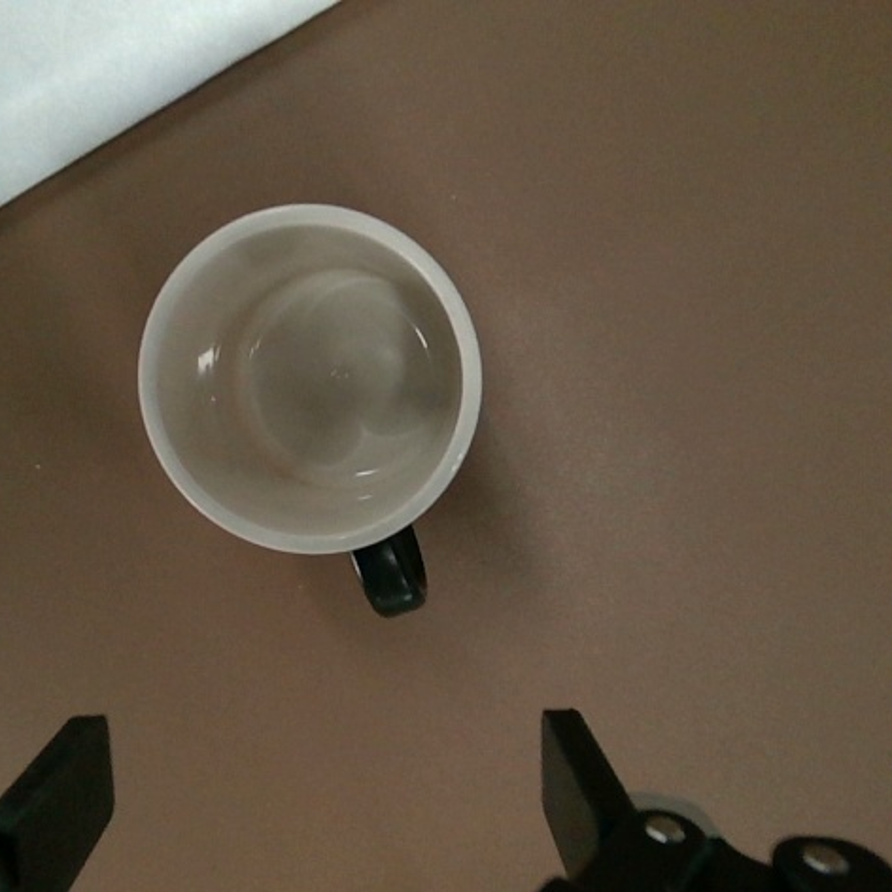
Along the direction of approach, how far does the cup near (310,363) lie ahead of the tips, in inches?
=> 5
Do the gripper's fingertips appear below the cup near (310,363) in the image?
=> yes
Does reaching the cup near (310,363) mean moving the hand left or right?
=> left
